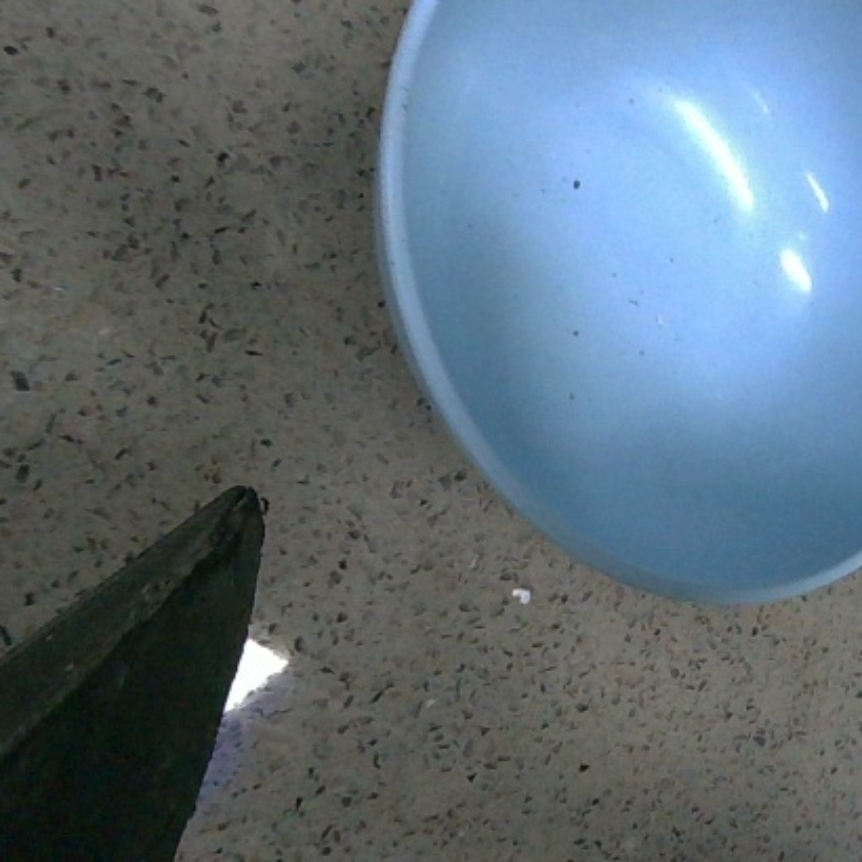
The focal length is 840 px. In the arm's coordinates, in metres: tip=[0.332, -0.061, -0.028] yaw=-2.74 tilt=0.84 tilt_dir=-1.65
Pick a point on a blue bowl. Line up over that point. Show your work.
Blue bowl: at (699, 188)
Where the gripper would land: (540, 522)
Error right in the image ≈ 0.064 m
Error up in the image ≈ 0.079 m
Image right, in the arm's axes = (cos(yaw), sin(yaw)) = (cos(-2.74), sin(-2.74)) = (-0.920, -0.391)
Image up, in the arm's axes = (-sin(yaw), cos(yaw)) = (0.391, -0.920)
Move = error right × image right + error up × image up = 0.064 × (-0.920, -0.391) + 0.079 × (0.391, -0.920) = (-0.028, -0.098) m
Target = tip + move = (0.332, -0.061) + (-0.028, -0.098) = (0.304, -0.159) m
Distance to move = √((-0.028)² + (-0.098)²) = 0.102 m
Lined up before moving (within 0.02 m)? 0.102 ≥ 0.02, so no
